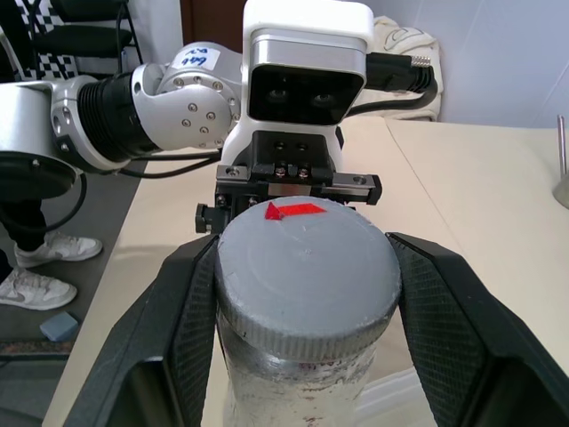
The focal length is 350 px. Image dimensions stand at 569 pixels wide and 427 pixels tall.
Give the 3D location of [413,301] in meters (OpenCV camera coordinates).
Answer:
(0.034, 0.022, 0.086)

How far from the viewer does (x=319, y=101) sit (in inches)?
5.56

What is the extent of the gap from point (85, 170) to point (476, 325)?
0.276m

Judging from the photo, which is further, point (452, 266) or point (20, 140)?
point (20, 140)

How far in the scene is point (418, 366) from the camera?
8.3cm

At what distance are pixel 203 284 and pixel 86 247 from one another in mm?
1368

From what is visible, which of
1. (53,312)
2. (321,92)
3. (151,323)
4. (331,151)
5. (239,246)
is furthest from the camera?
(53,312)

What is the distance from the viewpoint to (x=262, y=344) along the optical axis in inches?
3.06

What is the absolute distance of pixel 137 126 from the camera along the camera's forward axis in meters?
0.239

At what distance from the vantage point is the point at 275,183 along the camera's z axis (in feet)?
0.496

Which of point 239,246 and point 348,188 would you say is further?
point 348,188

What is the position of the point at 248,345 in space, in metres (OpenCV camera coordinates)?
(-0.007, 0.032, 0.083)

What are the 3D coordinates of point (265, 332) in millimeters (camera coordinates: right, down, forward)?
(-2, 26, 75)

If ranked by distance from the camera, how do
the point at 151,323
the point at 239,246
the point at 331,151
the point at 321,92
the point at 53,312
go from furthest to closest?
the point at 53,312 → the point at 331,151 → the point at 321,92 → the point at 239,246 → the point at 151,323

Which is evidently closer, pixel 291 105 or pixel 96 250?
pixel 291 105

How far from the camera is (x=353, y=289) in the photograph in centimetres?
8.3

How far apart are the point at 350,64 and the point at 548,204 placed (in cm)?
55.0

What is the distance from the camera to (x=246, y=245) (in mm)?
91

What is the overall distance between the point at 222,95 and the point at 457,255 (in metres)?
0.188

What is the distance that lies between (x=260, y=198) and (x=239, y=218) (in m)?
0.059

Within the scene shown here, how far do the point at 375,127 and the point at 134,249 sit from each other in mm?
470

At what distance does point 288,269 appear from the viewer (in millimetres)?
86

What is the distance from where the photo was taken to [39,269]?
1227 millimetres
